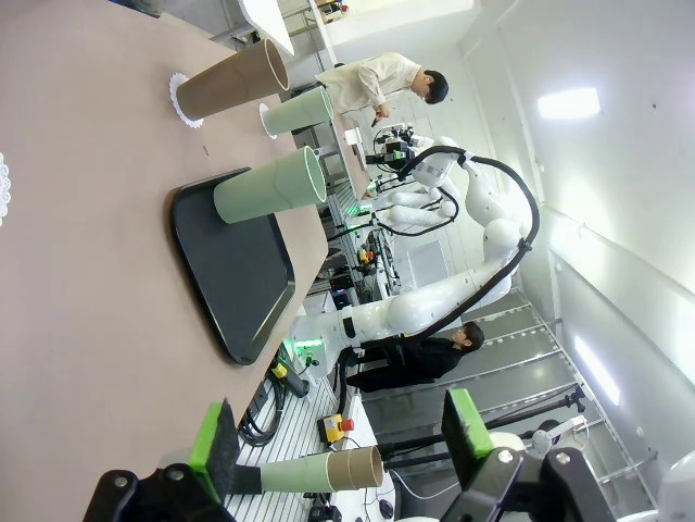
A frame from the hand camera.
Query: how far away is the surface at (572,350) from the surface at (28,201)
Result: about 15 feet
Query: Depth comparison between the surface at (450,129) and the surface at (652,384): which is farther?
Result: the surface at (450,129)
Query: The surface at (490,306) or the surface at (572,350), farther from camera?
Result: the surface at (490,306)
Query: how far is it the surface at (490,306) to the surface at (652,384)
Result: about 10 feet
Query: What is the direct line distance between the surface at (151,349) and the surface at (450,129)?
Result: about 18 feet
Query: Taking 0.7 feet as the threshold, is the surface at (151,349) beyond it from the camera? Reply YES or NO.
Result: YES
